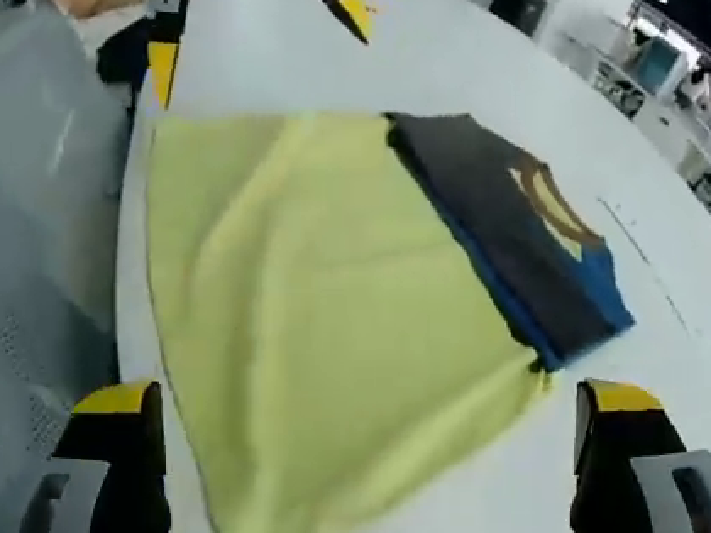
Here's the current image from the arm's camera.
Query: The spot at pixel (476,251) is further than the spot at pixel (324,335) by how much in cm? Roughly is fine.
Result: Around 7 cm deeper.
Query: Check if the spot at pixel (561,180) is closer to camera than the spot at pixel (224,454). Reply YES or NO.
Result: NO
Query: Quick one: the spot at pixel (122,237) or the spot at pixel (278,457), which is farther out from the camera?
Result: My answer is the spot at pixel (122,237).
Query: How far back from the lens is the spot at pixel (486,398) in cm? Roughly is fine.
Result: Maybe 21 cm.
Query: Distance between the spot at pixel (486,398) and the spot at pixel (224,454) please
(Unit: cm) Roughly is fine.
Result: approx 16 cm
